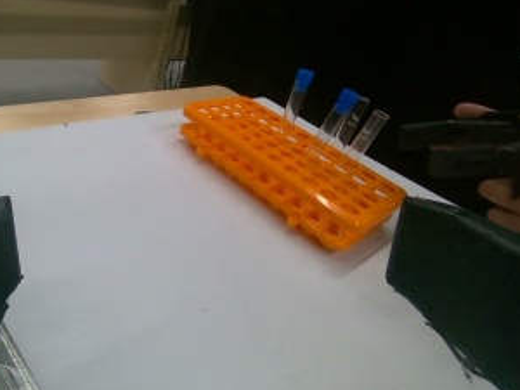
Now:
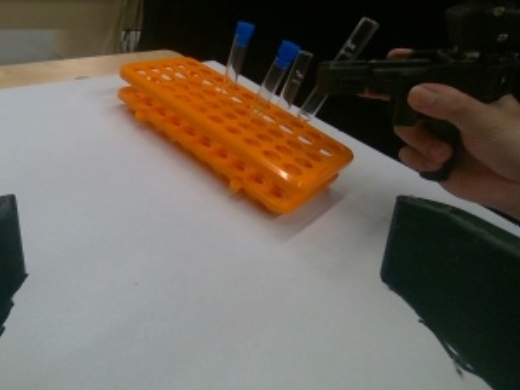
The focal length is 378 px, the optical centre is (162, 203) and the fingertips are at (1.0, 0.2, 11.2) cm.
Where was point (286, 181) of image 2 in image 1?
[342, 218]
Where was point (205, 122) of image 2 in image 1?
[263, 159]
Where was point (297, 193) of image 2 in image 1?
[352, 231]
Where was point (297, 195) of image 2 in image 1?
[352, 232]
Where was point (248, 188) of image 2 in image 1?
[305, 224]
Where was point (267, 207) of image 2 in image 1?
[323, 243]
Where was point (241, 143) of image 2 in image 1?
[298, 180]
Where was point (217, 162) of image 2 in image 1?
[274, 197]
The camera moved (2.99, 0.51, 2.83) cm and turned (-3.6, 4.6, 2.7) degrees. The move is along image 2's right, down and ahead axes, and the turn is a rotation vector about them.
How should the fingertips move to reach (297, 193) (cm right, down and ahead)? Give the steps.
In image 1: (352, 231)
Lens distortion: small, but the point shifts too little to triangulate reliably
Estimated depth ~ 31.8 cm
Right of the camera = (x - centre x) * depth / focal length = (297 - 162) * 31.8 / 378 = 11.4 cm
Down from the camera = (y - centre y) * depth / focal length = (193 - 203) * 31.8 / 378 = -0.8 cm
From the fingertips = (right, down, depth) - fingertips = (11.4, -0.8, 31.8) - (1.0, 0.2, 11.2) = (10.4, -1.0, 20.6) cm
Between the fingers? no
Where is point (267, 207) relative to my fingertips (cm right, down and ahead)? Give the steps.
In image 1: (323, 243)
Lens distortion: small
With the camera's turn undone = (323, 243) rotated by (3.6, -4.6, -2.7) degrees = (289, 212)
Shift in x = 289 - 267 = 22 px
Pixels from centre = 289 - 162 = 127 px
Depth = (focal length * move right - pixels from centre * move ahead) / shift = (378 * 2.99 - 127 * 2.83) / 22 = (1130.22 - 359.41) / 22 = 770.81 / 22 = 35.0 cm
Right of the camera = (x - centre x) * depth / focal length = (267 - 162) * 35.0 / 378 = 9.7 cm
Down from the camera = (y - centre y) * depth / focal length = (207 - 203) * 35.0 / 378 = 0.4 cm
From the fingertips = (right, down, depth) - fingertips = (9.7, 0.4, 35.0) - (1.0, 0.2, 11.2) = (8.7, 0.2, 23.8) cm
Between the fingers? no
